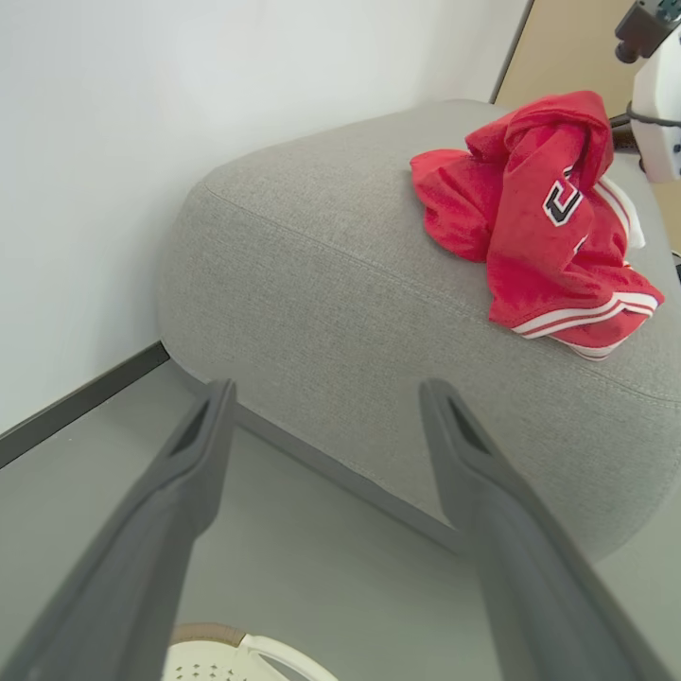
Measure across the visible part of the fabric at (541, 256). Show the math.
Actual size ≈ 18.1 cm
Edges: (499, 119), (570, 347)
Size in the image = √((570 - 499)² + (347 - 119)²) = 239 px
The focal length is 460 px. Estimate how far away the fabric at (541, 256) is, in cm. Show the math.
Depth = focal length × actual size / size in the image = 460 × 18.1 / 239 = 34.8 cm
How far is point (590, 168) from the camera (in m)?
0.314
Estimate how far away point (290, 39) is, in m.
0.552
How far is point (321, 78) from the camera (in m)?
0.639
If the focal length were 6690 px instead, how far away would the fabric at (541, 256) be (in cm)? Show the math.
Depth = focal length × actual size / size in the image = 6690 × 18.1 / 239 = 506.6 cm
